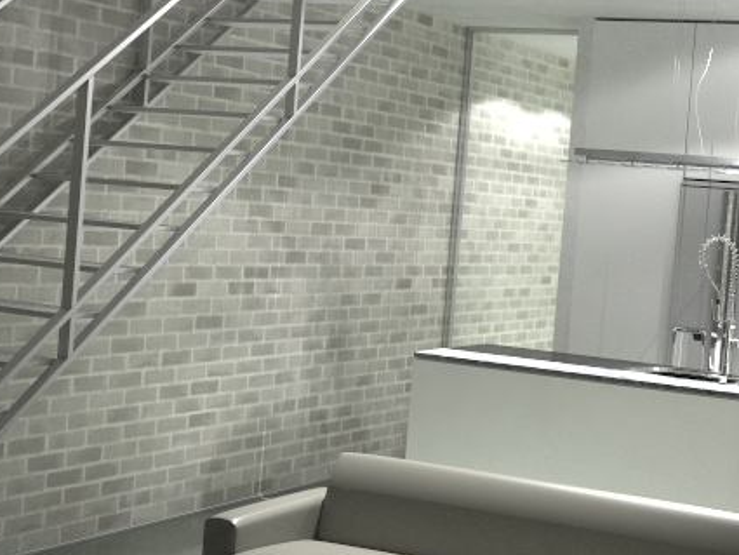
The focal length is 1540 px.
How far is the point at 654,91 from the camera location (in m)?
9.36

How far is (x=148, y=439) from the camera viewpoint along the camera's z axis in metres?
7.99

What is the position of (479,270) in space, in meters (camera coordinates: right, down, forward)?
(0.76, -0.05, 10.68)

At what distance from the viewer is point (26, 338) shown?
7.13 m

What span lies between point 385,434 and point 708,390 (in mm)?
3340

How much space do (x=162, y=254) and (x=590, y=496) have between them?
2.01 metres

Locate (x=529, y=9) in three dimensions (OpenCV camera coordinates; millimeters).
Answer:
(991, -1661, 9477)

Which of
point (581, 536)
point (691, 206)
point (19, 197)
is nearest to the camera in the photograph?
point (581, 536)

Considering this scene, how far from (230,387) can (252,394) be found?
23 centimetres

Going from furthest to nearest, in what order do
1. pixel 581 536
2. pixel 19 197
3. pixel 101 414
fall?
pixel 101 414, pixel 19 197, pixel 581 536

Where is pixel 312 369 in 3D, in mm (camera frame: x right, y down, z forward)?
(-338, 550, 9322)

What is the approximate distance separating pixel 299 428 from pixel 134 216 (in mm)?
2098

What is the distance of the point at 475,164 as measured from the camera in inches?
420

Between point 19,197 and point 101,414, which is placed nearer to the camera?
point 19,197

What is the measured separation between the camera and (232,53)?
7700 mm

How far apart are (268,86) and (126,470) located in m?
2.07

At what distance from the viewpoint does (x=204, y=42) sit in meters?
8.07

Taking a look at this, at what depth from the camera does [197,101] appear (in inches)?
318

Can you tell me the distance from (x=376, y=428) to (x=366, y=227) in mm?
1355

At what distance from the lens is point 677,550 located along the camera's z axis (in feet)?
18.3

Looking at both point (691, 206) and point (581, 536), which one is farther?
point (691, 206)

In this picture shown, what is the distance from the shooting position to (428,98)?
1030cm

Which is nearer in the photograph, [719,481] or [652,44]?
[719,481]
